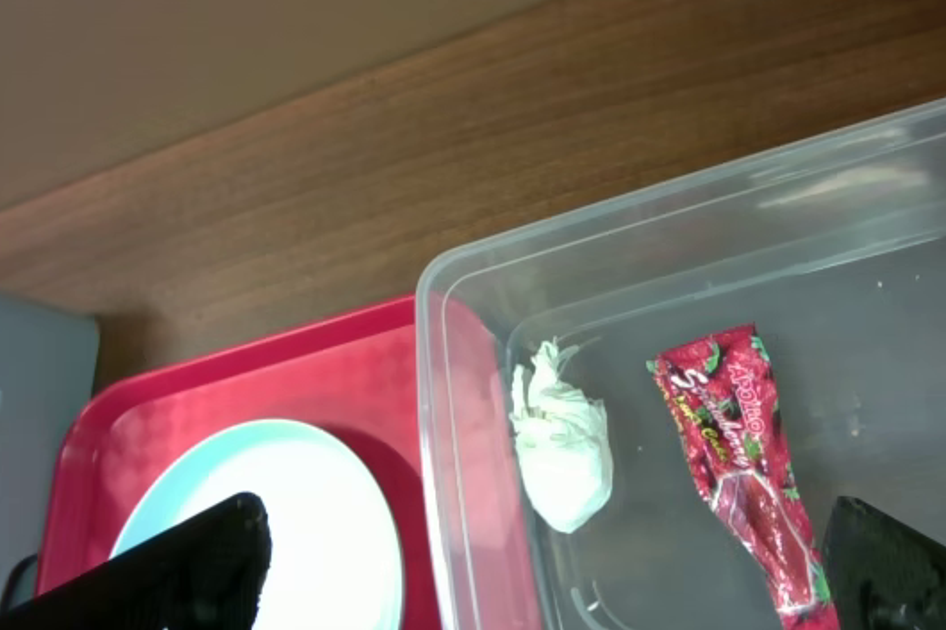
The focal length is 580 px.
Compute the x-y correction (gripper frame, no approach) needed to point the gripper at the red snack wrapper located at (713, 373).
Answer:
Move 8.0 cm right and 7.4 cm down.
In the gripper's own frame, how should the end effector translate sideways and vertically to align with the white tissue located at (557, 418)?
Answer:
It's 0.4 cm right and 8.9 cm down in the gripper's frame.
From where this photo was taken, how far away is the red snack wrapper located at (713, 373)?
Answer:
That's 28.2 cm.
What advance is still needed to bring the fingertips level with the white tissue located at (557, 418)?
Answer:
Estimated 15.7 cm.
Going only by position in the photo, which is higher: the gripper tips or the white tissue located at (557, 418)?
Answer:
In the photo, the white tissue located at (557, 418) appears higher than the gripper tips.
